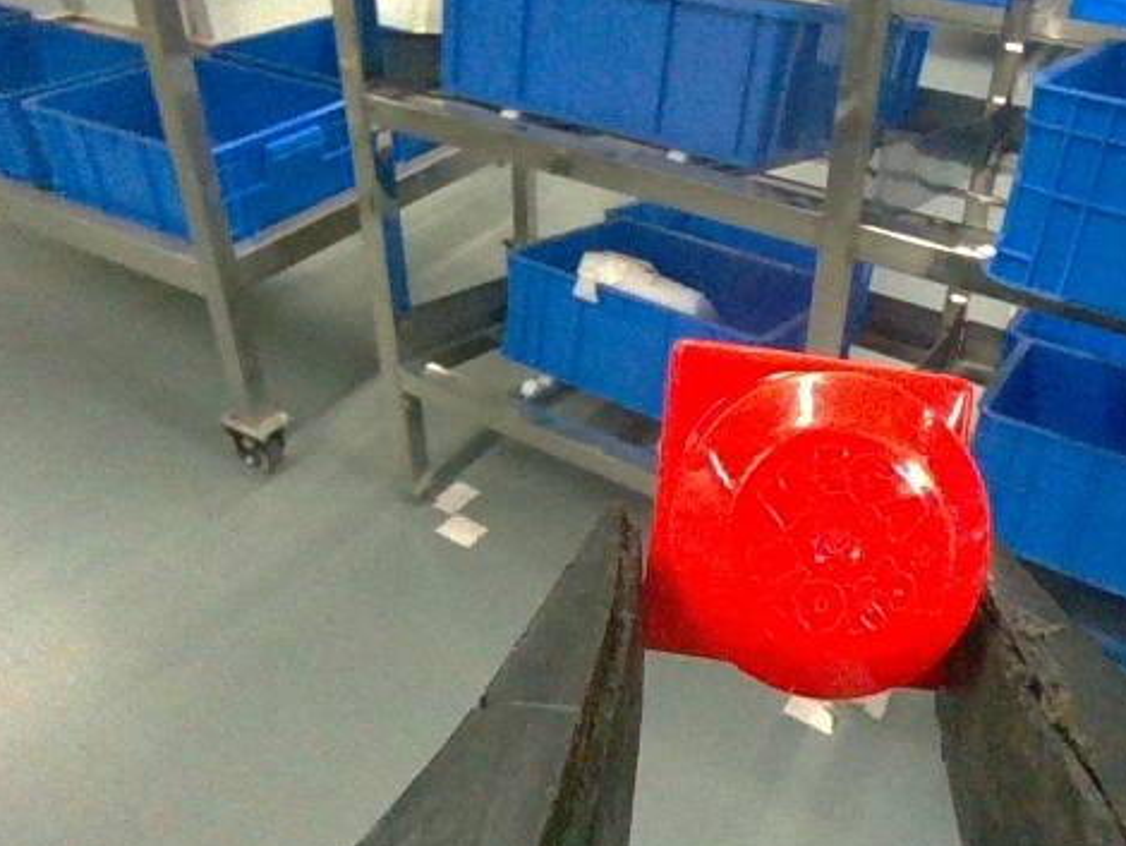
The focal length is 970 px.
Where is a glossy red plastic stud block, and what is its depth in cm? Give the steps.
Pixel: (820, 511)
Endpoints: (658, 508), (991, 547)
Span in pixels = √((991 - 658)² + (547 - 508)²) = 335 px
Physical span ≈ 3.0 cm
Depth = focal length × physical span / span in pixels = 970 × 3.0 / 335 = 8.7 cm
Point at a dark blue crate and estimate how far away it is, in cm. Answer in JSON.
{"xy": [609, 348], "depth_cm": 133.2}
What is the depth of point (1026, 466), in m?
1.106
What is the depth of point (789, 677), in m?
0.083
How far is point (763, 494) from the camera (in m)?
0.080
